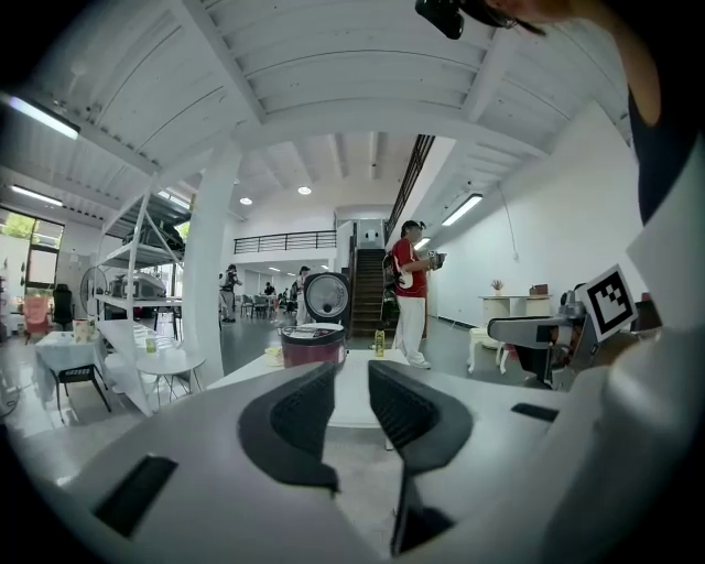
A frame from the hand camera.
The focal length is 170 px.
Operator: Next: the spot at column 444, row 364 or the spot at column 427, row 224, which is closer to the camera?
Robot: the spot at column 444, row 364
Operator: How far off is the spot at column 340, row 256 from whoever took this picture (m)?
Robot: 3.02 m
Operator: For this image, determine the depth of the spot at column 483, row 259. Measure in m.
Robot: 2.72 m
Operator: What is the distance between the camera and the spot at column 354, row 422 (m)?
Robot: 0.37 m
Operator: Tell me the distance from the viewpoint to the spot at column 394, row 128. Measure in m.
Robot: 1.20 m
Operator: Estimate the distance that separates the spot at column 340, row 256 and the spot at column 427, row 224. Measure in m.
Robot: 2.46 m
